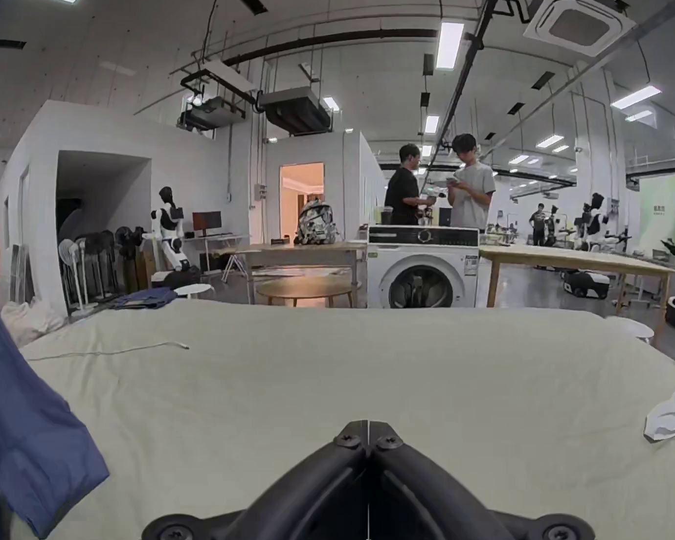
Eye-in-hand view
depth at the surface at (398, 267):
1.42 meters.
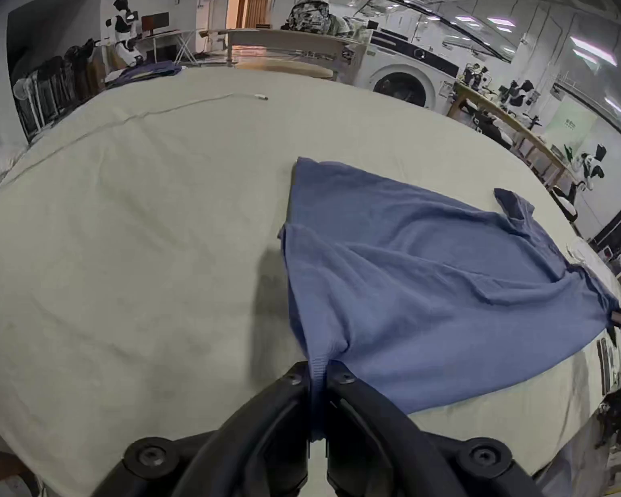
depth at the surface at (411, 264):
0.23 meters.
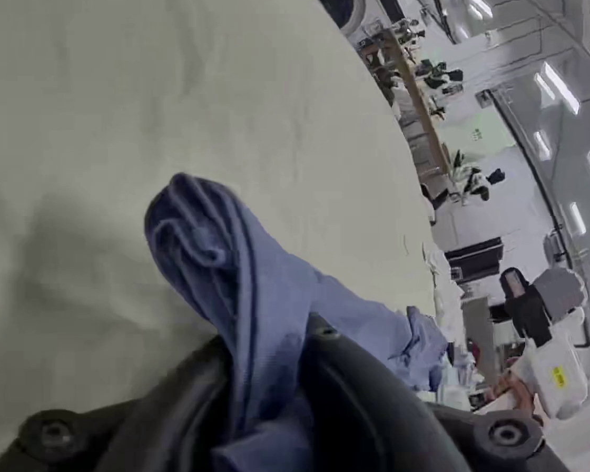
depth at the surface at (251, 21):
0.30 meters.
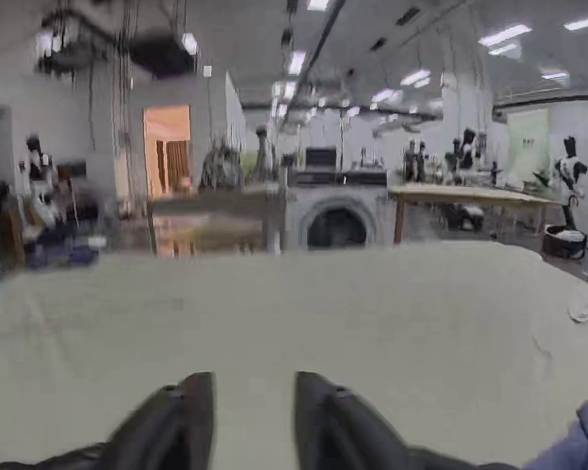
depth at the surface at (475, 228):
3.98 meters.
